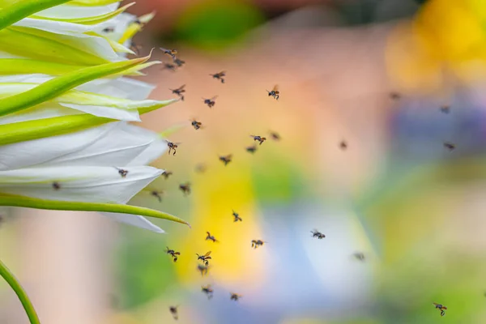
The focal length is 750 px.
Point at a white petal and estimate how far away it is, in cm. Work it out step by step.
Pixel: (134, 221)
Edges: (101, 213), (163, 230)
Span in the image = √((163 − 101)² + (230 − 213)²) = 64 px
True span ≈ 2.1 cm
Distance from the camera = focal length × true span ÷ span in the image = 750 × 2.1 ÷ 64 = 24.6 cm
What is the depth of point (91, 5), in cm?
24.1
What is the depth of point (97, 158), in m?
0.237
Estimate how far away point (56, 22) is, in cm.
23.3
